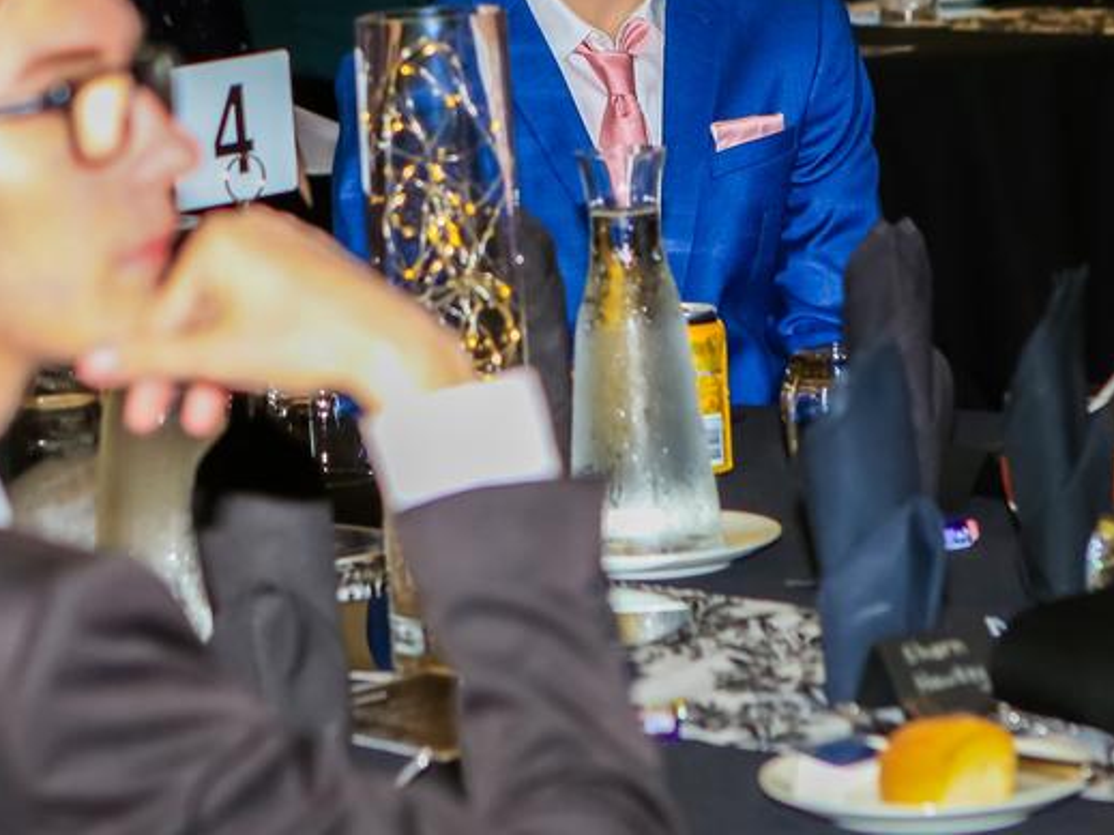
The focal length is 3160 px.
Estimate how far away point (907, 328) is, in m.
2.238
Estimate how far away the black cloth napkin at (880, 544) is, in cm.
199.3
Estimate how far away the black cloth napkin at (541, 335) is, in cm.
232.0
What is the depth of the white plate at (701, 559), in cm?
233.4
